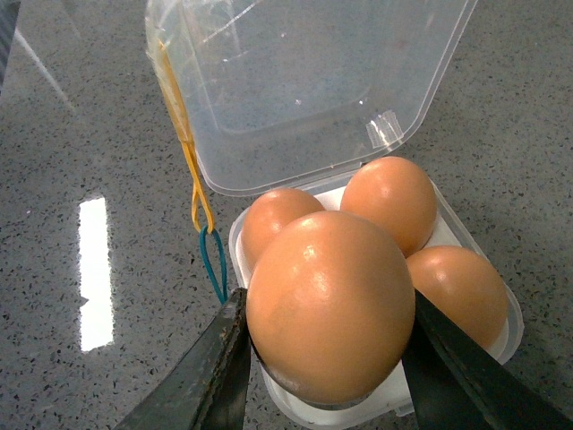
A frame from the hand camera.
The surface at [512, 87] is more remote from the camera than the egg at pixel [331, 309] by 0.19 m.
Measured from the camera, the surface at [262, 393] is 0.16 m away.
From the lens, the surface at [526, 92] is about 0.26 m away.
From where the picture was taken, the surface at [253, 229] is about 0.14 m away.
